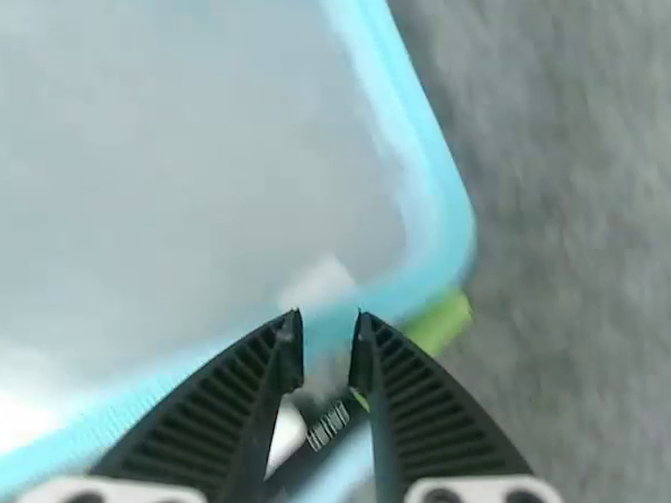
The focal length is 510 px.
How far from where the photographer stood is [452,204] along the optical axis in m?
0.172

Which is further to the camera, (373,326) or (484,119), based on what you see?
(484,119)

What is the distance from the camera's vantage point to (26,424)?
15.5 centimetres

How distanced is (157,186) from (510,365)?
0.132m

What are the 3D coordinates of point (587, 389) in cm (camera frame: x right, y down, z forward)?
(8.9, 4.9, 17.8)

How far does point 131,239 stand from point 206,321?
0.034 metres

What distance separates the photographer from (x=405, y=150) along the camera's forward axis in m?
0.171

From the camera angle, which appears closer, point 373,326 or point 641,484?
point 373,326

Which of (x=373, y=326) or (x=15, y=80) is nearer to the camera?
(x=373, y=326)

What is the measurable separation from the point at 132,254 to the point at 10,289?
0.036 meters

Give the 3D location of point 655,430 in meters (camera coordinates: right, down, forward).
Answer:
(0.116, 0.065, 0.181)

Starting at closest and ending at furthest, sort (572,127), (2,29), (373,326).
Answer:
(373,326) < (2,29) < (572,127)

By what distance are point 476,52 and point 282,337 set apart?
0.393 ft

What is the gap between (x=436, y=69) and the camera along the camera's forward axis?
17.1cm

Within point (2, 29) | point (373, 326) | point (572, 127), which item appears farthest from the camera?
point (572, 127)

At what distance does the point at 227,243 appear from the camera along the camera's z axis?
0.163m

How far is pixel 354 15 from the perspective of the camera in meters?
0.168

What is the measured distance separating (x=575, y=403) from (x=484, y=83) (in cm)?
11.6

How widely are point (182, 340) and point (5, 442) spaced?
5.9 cm

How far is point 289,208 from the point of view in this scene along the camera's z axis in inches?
6.50

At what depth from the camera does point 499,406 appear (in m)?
0.174

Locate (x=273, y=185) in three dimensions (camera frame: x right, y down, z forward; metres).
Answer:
(-0.020, -0.022, 0.165)

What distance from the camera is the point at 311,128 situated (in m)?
0.167
